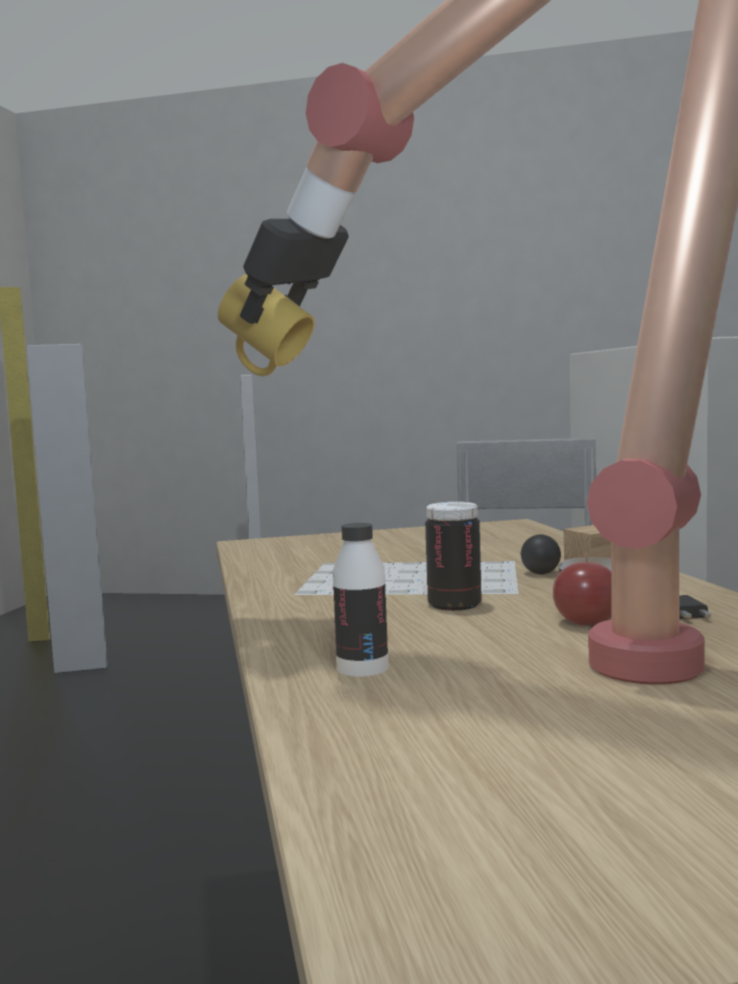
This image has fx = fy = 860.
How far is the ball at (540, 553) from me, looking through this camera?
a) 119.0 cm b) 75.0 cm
a
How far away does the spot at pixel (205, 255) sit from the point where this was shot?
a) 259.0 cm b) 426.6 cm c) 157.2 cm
b
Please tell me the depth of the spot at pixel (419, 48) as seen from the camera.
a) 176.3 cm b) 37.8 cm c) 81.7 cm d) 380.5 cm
c
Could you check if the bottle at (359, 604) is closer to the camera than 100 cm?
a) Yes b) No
a
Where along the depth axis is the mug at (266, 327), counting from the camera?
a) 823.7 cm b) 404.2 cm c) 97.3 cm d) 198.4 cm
c
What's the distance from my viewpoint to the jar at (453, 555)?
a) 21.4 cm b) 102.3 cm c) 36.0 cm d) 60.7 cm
b
